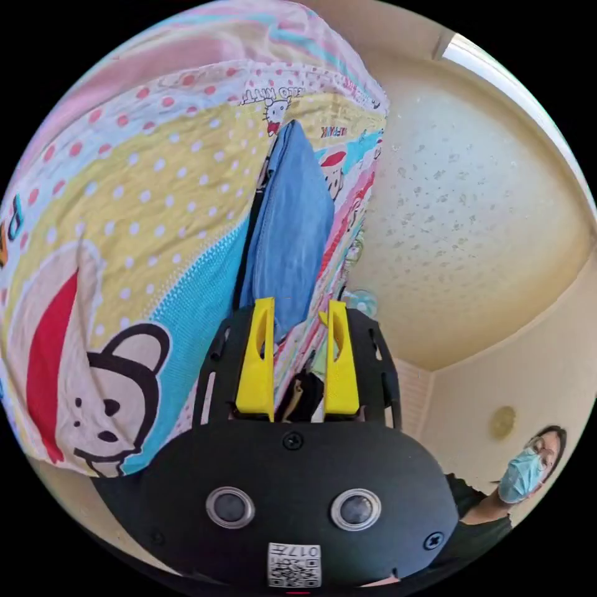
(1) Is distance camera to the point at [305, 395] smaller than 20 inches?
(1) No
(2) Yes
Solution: 1
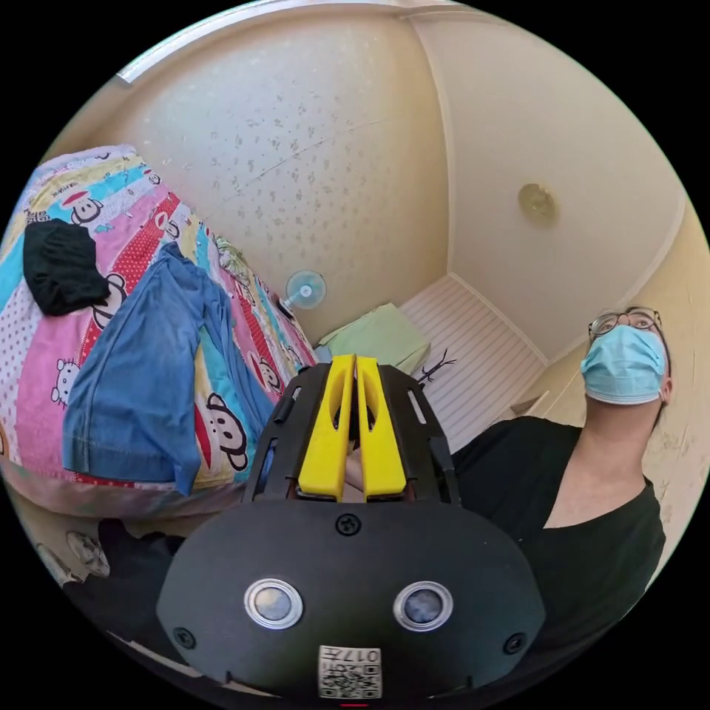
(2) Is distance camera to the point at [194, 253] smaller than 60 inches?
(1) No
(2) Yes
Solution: 2
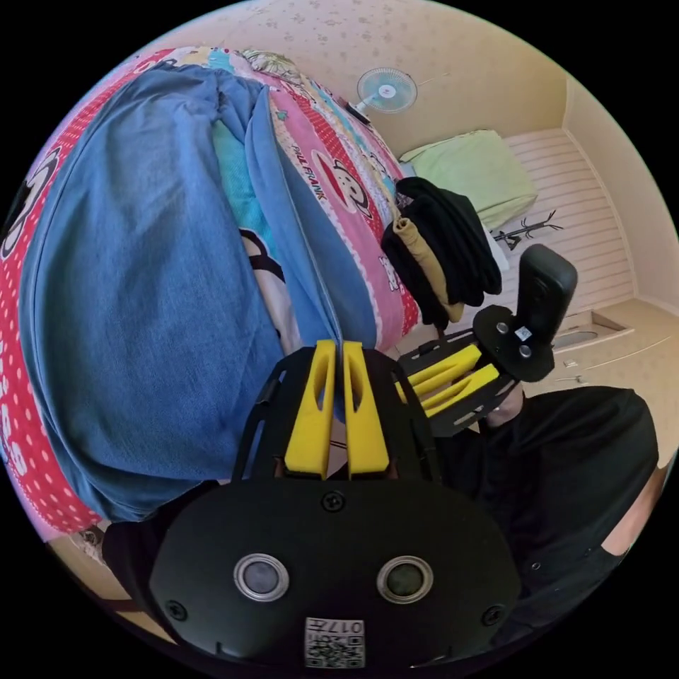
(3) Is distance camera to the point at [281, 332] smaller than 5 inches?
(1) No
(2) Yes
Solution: 1
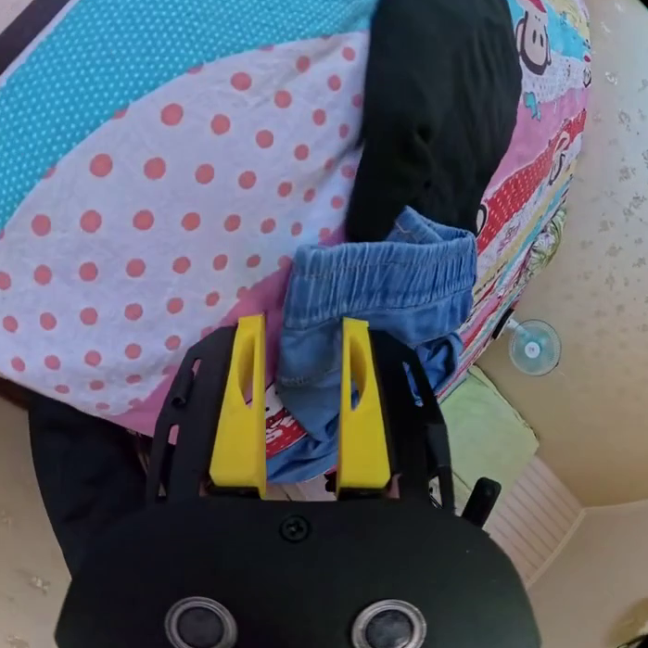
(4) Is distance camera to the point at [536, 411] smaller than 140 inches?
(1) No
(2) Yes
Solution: 2
